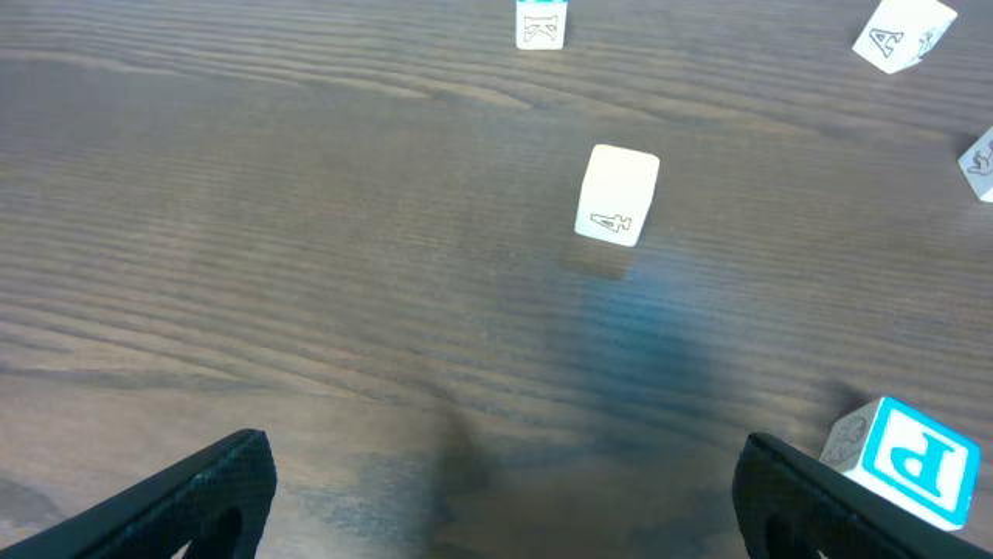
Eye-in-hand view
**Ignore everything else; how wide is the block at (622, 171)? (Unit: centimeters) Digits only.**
2.9

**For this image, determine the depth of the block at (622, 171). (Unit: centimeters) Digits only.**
21.6

